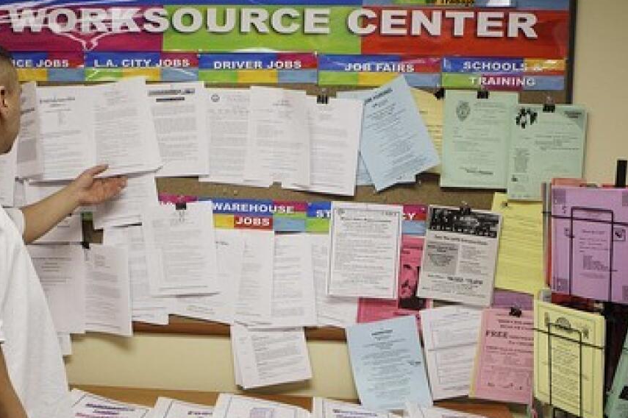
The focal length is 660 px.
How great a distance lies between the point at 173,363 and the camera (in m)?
1.84

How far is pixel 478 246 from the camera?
1.76 meters

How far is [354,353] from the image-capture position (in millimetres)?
1788

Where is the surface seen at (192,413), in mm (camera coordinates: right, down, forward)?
(-313, 525, 1666)

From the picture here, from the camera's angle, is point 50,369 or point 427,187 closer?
point 50,369

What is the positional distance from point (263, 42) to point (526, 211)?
834mm

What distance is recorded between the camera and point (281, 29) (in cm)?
178

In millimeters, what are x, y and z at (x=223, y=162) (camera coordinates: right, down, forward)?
(-248, -128, 1801)

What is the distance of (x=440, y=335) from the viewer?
5.84 feet

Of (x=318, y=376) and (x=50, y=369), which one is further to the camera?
(x=318, y=376)

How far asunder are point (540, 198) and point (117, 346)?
124 cm

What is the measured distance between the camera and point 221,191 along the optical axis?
1807 mm

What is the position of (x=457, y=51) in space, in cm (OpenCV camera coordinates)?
(38, -42, 176)

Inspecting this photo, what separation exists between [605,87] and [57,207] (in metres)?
1.48

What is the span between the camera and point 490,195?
1.78 m

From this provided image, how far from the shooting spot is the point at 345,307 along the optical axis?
5.91 feet

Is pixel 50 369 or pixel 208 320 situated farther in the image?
pixel 208 320

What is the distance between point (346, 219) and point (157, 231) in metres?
0.52

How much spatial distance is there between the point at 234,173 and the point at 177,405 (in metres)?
0.64

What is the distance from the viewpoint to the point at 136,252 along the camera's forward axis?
1.82m

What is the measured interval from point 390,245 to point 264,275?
0.35m
